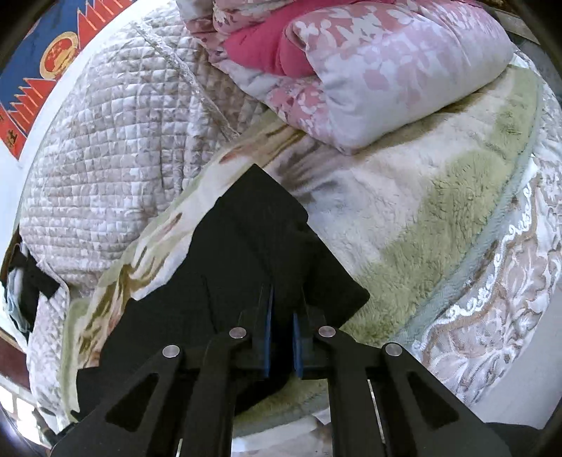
folded pink floral quilt in view - true
the surface at 399,238 distance from viewpoint - 5.1 in
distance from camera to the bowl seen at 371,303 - not in the image
